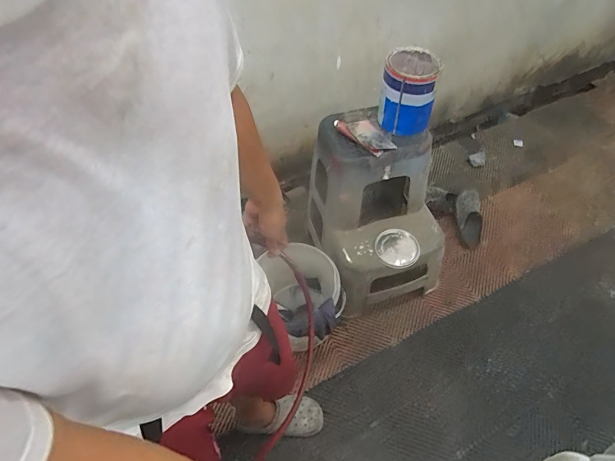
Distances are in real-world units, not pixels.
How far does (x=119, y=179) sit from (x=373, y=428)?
130.3cm

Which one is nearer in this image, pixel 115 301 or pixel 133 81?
pixel 133 81

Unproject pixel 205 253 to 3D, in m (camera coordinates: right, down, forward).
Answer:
(-0.088, 0.020, 0.348)

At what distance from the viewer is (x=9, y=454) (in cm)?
23.7

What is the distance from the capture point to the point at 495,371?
1360mm

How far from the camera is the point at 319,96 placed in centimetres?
158.5

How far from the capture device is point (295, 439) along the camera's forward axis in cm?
124.9

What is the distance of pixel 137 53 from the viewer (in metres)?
0.227

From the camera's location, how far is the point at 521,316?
1494 millimetres

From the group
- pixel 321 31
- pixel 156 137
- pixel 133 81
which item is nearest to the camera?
pixel 133 81

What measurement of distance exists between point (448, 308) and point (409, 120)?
2.711 ft

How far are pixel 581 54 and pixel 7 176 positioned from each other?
2.825 m

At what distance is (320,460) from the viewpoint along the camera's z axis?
1214 mm

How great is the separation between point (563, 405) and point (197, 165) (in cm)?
153.9

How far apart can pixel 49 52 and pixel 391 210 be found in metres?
1.547

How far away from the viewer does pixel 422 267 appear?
1.312 metres

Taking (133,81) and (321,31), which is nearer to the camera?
(133,81)

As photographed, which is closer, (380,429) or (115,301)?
(115,301)

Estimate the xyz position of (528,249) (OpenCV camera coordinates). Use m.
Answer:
(0.977, 0.085, 1.595)

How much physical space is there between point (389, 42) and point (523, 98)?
4.272 ft

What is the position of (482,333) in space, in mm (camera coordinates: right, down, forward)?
(697, 412, 1455)

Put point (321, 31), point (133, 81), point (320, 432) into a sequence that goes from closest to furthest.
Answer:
1. point (133, 81)
2. point (320, 432)
3. point (321, 31)

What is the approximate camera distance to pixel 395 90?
1.052 metres
